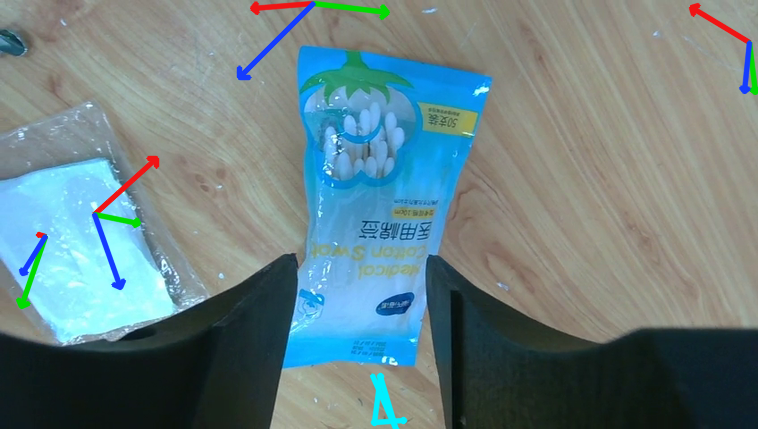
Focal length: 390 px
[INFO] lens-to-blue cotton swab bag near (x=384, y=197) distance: 19.0 centimeters
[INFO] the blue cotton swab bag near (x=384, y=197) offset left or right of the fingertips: 1.0 centimeters right
